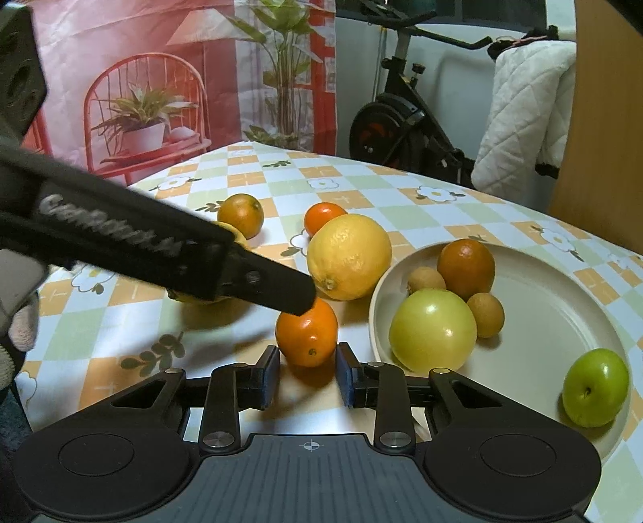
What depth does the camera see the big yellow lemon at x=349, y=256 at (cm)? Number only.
18.3
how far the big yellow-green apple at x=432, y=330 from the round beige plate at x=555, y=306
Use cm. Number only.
14.8
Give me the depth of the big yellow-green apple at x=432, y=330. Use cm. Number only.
13.5
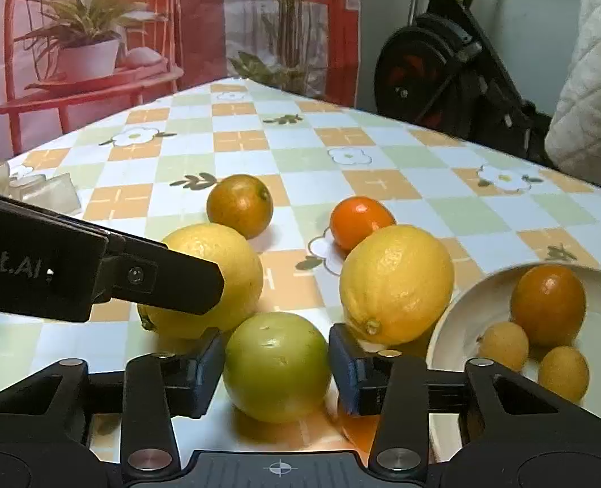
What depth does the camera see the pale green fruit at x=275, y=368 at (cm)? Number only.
13.6
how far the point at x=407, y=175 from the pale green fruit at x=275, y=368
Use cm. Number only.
28.2
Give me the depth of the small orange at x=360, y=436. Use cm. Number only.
14.2
